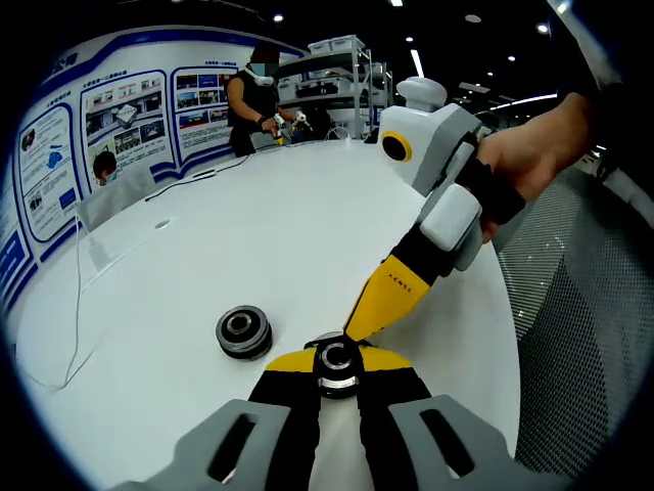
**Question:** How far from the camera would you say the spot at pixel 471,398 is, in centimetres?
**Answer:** Depth: 9.6 cm.

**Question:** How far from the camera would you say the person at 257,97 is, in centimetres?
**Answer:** Depth: 114.7 cm.

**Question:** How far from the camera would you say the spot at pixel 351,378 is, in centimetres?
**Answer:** Depth: 10.5 cm.

